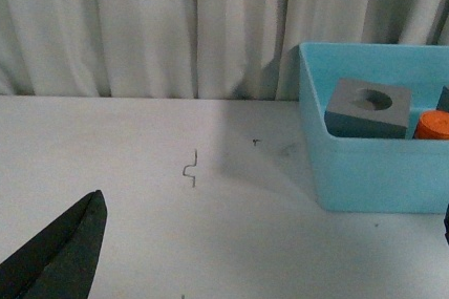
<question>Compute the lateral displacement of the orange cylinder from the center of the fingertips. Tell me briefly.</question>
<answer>Something like 8.9 inches right.</answer>
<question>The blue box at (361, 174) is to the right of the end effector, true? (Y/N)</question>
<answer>Y</answer>
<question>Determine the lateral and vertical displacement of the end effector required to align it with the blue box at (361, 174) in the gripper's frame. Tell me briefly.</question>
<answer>Shift 4.9 inches right and 7.9 inches down.</answer>
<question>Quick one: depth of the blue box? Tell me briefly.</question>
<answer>About 16.6 inches from the camera.</answer>
